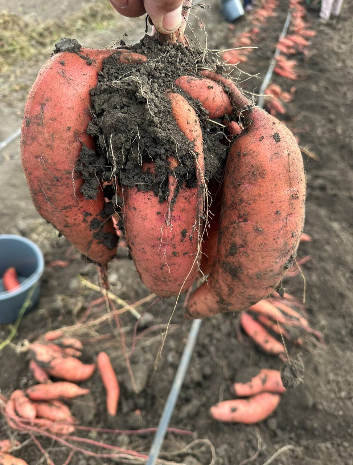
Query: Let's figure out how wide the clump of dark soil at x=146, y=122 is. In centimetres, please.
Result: I'd estimate 13.0cm.
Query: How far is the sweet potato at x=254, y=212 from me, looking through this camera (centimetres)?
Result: It's about 43.2cm away.
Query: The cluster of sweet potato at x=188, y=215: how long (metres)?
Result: Best guess, 0.313m.
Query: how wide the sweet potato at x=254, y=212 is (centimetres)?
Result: About 8.6cm.
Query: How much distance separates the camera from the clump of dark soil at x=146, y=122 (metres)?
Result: About 0.405m.
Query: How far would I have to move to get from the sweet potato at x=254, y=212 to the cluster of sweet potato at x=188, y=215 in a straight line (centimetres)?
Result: Approximately 6.7cm.
